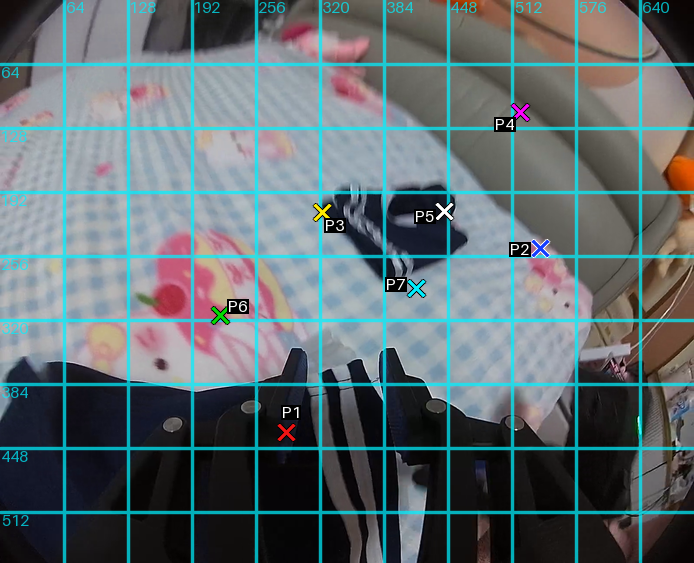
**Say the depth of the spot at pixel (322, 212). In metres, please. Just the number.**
0.306

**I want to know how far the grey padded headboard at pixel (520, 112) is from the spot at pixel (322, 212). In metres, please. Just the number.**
0.595

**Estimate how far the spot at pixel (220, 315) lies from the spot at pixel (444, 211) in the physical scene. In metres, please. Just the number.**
0.330

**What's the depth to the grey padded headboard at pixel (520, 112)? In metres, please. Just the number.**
0.440

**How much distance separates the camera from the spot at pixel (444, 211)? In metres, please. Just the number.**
0.364

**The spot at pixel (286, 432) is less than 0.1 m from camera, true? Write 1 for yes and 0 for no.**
1

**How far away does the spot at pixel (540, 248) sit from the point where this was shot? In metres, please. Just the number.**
0.387

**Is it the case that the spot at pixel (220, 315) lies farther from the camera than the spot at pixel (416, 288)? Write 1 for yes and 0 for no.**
0

